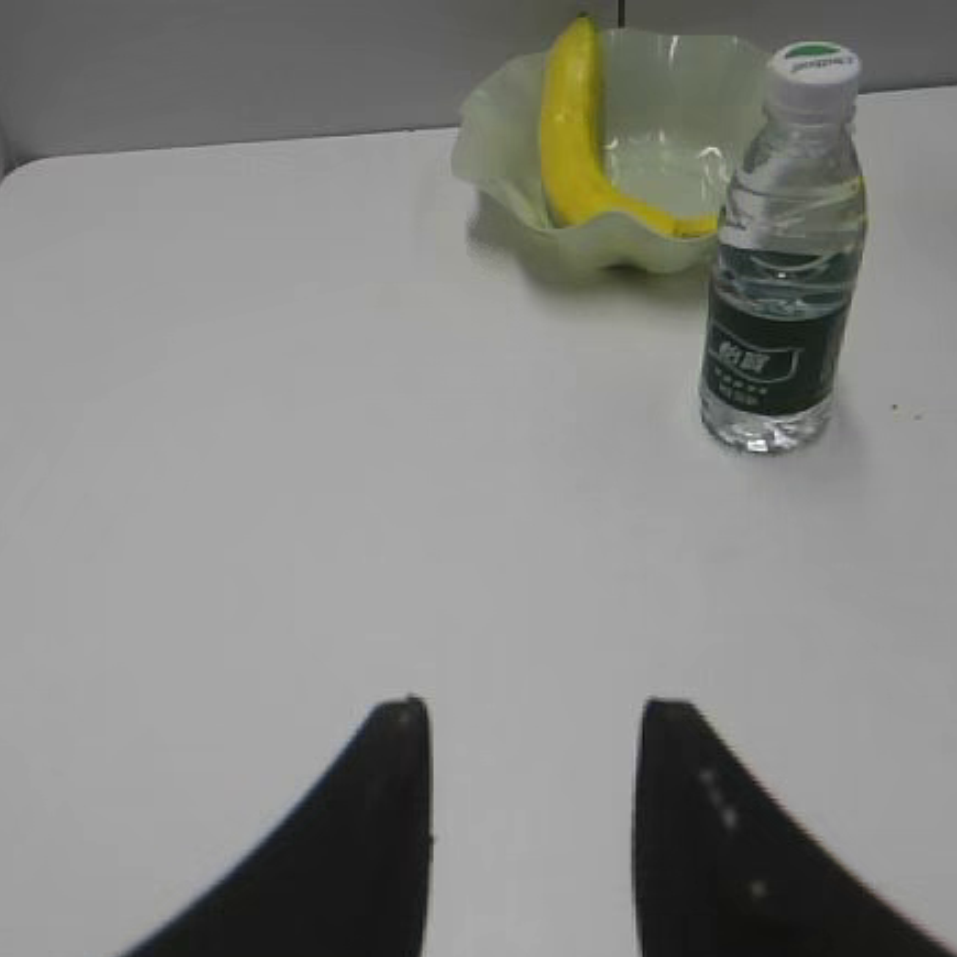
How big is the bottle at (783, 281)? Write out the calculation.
True span ≈ 16.9 cm
Endpoints: (755, 449), (823, 45)
Apparent span = √((823 - 755)² + (449 - 45)²) = 410 px
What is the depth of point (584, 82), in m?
0.61
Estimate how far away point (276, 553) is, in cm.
46.2
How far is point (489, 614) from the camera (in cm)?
43.4
